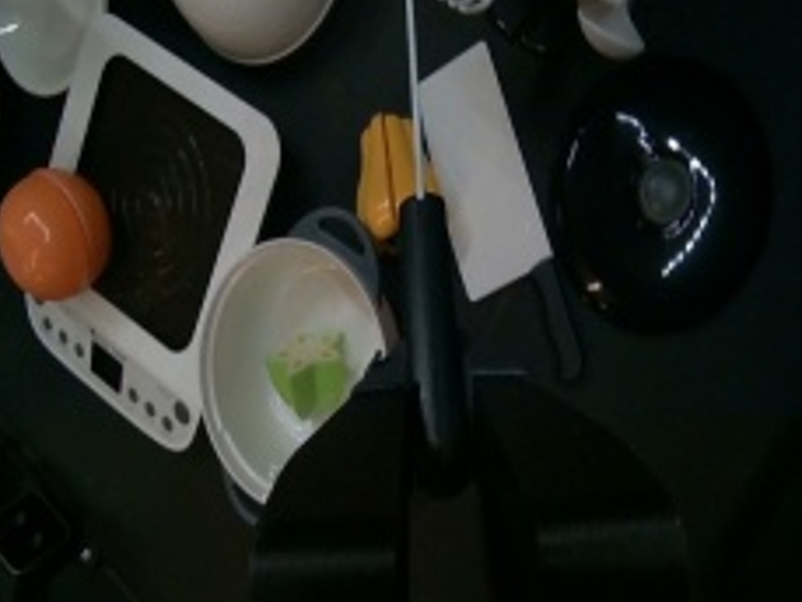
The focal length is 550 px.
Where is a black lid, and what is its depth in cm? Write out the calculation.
Pixel: (663, 197)
Opposite edges: (555, 192), (768, 192)
Span in pixels = 768 − 555 = 213 px
True span ≈ 10.6 cm
Depth = focal length × true span / span in pixels = 550 × 10.6 / 213 = 27.4 cm
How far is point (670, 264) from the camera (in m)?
0.29
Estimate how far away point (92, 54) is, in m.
0.34
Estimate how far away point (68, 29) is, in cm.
37.3
